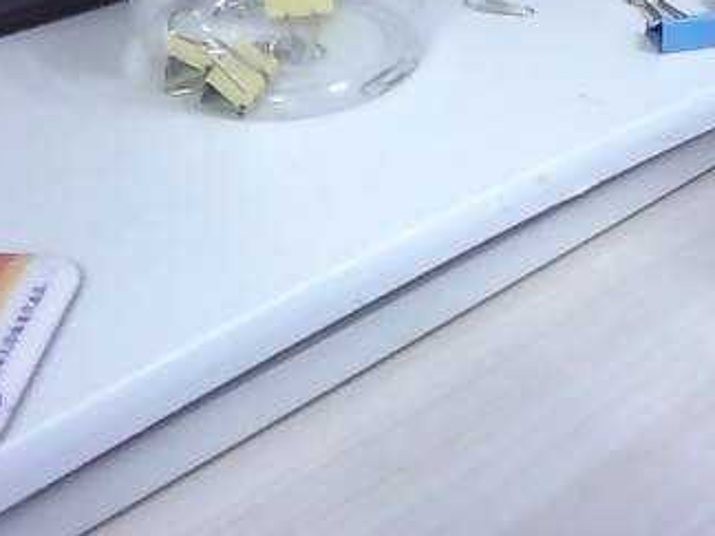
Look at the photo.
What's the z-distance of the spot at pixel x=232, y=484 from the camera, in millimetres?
~289 millimetres
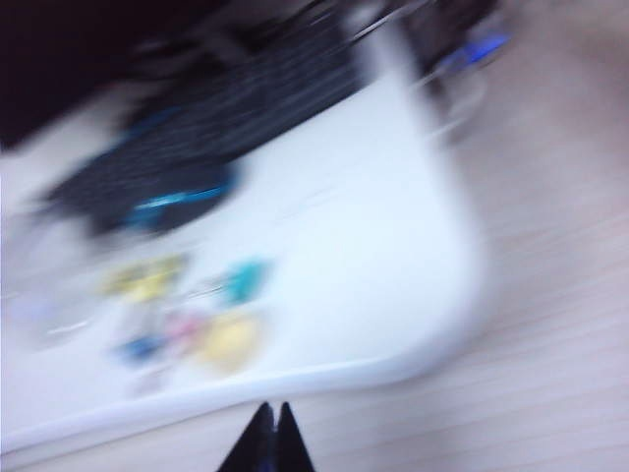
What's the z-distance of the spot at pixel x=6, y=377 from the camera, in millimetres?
~344 millimetres
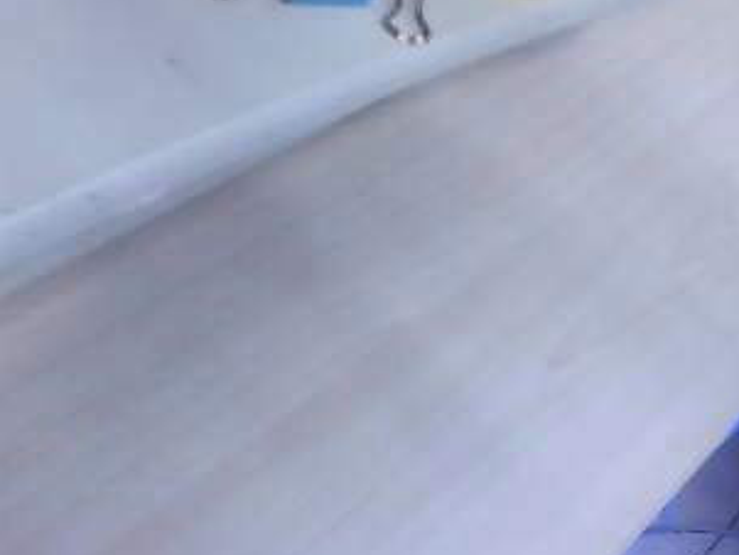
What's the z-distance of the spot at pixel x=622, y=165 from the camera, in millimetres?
~422 millimetres
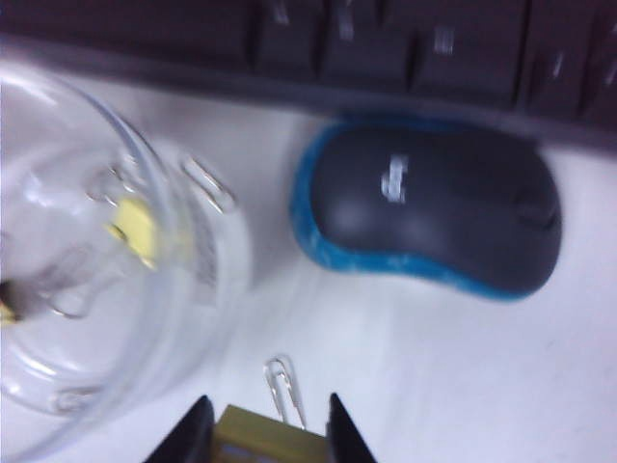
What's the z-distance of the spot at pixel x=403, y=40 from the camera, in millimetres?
~157 millimetres
